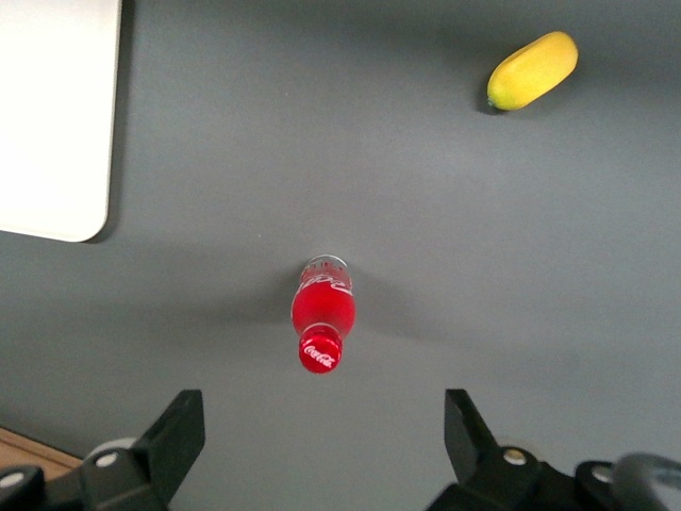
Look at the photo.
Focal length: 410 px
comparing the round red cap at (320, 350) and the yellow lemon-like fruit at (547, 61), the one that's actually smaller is the round red cap.
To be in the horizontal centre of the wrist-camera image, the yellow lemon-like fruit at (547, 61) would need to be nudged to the left.
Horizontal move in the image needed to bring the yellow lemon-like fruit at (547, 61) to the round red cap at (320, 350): left.
